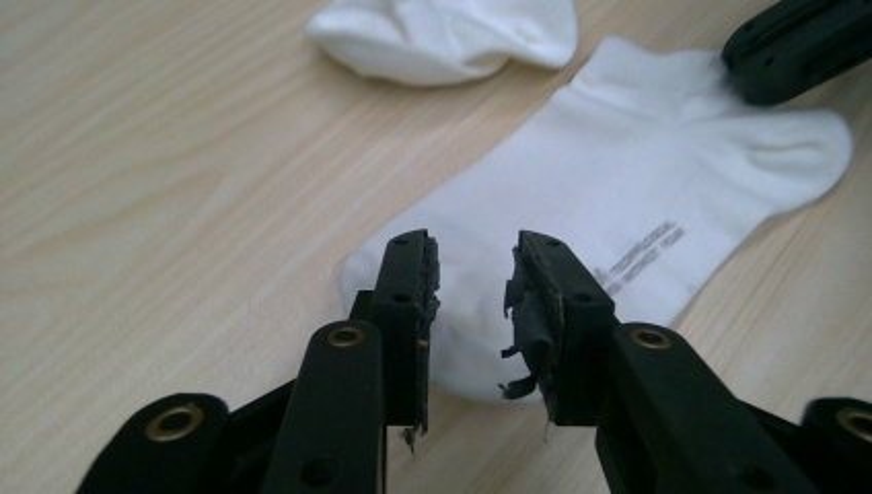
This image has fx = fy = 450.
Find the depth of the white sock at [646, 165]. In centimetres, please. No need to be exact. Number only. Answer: 16
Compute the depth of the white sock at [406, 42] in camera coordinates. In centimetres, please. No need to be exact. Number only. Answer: 17
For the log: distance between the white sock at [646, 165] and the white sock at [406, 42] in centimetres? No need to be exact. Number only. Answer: 10
